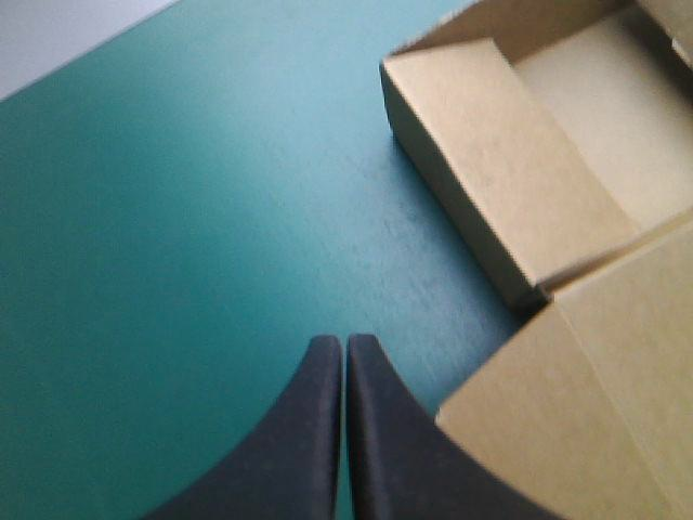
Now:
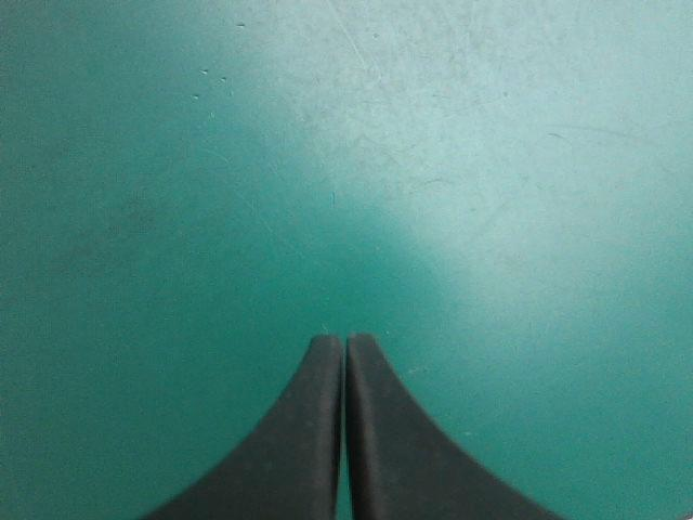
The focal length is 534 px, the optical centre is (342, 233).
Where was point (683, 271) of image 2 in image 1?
out of view
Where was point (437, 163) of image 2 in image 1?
hidden
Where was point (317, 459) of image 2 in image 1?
on the gripper
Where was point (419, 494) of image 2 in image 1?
on the gripper
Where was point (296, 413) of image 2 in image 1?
on the gripper
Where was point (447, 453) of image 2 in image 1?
on the gripper
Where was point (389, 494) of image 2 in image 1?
on the gripper
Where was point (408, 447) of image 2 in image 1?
on the gripper
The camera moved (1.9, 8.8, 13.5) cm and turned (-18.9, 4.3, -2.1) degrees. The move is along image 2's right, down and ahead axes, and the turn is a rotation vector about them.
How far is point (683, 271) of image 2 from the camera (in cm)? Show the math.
Same point in image 1: out of view, so can't triangulate
Depth ≈ 25.7 cm
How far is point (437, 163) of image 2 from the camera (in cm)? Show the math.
Same point in image 1: hidden, so can't triangulate
Depth ≈ 26.5 cm
